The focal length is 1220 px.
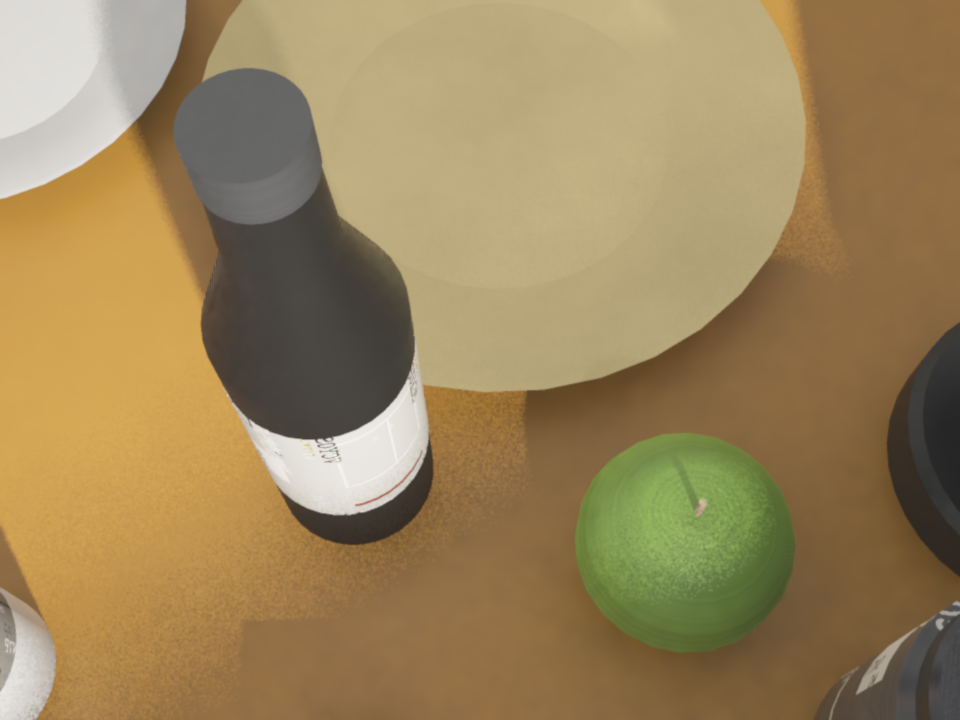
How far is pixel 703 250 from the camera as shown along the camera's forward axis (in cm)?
49.6

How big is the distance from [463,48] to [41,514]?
0.270 m

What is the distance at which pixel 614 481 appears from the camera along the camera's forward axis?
1.349ft

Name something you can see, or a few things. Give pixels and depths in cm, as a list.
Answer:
- plate (546,165): 52.6 cm

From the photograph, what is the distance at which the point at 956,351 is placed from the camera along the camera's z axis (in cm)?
45.4

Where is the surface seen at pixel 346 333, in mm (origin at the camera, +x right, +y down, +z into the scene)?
(-35, -7, 323)

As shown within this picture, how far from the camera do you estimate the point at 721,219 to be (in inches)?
19.75

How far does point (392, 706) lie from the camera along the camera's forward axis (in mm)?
439

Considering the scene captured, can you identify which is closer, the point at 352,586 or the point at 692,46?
the point at 352,586

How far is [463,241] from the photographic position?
51.1 cm

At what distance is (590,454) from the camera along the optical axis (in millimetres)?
476

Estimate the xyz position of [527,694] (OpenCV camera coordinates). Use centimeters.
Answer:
(1.7, 12.1, 44.0)

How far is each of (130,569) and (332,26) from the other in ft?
0.836

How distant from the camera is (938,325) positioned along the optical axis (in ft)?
1.630

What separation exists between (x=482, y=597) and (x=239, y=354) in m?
0.169

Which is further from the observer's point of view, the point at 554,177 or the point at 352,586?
the point at 554,177

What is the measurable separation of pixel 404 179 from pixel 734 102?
14.6 cm
